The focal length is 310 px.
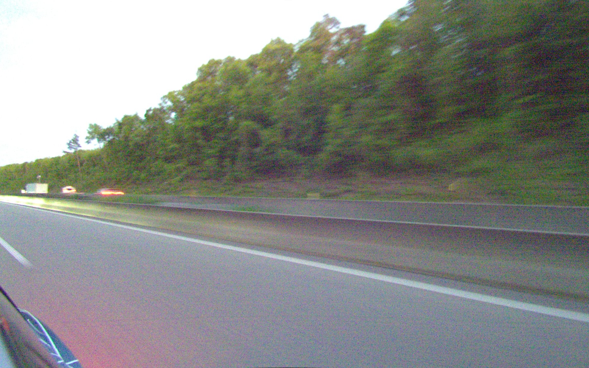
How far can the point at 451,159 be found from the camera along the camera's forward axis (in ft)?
95.6

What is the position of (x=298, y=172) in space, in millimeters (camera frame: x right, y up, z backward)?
(1173, 1436, -41824)

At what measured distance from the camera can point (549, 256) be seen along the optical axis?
4218mm

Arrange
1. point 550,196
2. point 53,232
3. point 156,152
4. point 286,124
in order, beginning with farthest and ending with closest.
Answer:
point 156,152 > point 286,124 > point 550,196 > point 53,232

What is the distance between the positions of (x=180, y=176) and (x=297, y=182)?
33.9m

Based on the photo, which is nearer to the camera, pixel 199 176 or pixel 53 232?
pixel 53 232

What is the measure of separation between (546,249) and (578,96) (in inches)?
1271

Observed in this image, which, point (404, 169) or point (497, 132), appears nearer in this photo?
point (497, 132)

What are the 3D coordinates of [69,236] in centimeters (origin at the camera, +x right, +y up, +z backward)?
(-719, -170, -997)

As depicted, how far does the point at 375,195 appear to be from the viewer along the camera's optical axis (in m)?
31.5

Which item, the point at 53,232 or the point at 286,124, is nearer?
the point at 53,232

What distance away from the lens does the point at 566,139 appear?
2797 cm

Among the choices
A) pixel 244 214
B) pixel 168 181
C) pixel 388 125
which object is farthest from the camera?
pixel 168 181

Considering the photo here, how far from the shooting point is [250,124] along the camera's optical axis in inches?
1883

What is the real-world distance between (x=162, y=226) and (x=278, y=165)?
39239 mm

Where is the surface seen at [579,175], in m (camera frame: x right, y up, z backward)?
(22.06, 0.53, -23.29)

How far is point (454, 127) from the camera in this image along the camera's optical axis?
34.1 metres

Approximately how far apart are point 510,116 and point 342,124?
55.1 feet

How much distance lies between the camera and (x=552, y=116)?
30.8 meters

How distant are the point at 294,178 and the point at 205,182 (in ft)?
68.1

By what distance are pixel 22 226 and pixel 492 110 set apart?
38314 millimetres

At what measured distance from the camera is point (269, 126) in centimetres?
4966

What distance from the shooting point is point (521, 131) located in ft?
98.8
